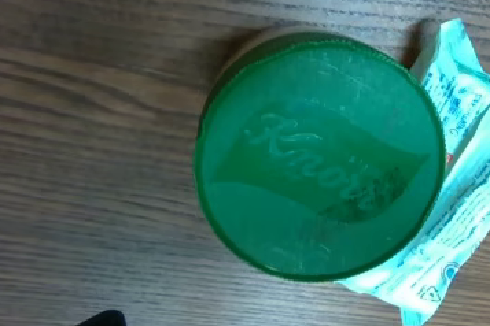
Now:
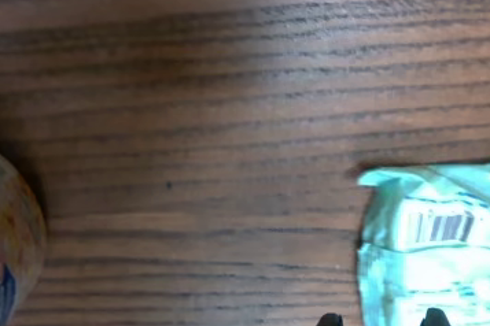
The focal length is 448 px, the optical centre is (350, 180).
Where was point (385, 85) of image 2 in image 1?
out of view
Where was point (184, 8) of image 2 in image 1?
out of view
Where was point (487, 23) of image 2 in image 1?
out of view
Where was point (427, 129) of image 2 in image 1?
out of view
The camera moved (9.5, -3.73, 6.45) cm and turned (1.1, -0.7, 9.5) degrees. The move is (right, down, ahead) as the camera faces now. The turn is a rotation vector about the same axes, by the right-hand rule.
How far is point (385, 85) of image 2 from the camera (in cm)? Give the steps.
In image 1: out of view, so can't triangulate
Estimated depth ≈ 14.8 cm
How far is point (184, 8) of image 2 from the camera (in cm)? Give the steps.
In image 1: out of view, so can't triangulate
Estimated depth ≈ 12.8 cm
